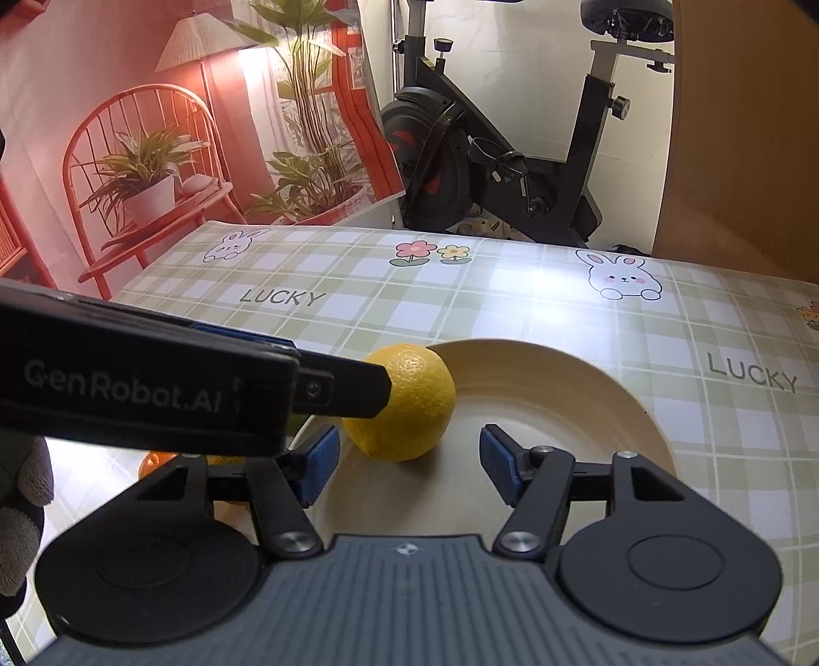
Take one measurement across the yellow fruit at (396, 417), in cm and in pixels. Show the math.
Actual size ≈ 5.6 cm
Edge pixels: (381, 459), (422, 347)
Apparent size = sqrt((422 - 381)^2 + (459 - 347)^2) = 119 px
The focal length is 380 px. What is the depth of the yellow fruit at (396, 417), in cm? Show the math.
Distance = focal length * actual size / apparent size = 380 * 5.6 / 119 = 17.9 cm
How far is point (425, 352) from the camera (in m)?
0.183
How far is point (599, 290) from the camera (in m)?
0.282
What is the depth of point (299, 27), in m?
0.719
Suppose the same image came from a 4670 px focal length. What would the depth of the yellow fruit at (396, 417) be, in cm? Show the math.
Distance = focal length * actual size / apparent size = 4670 * 5.6 / 119 = 219.8 cm
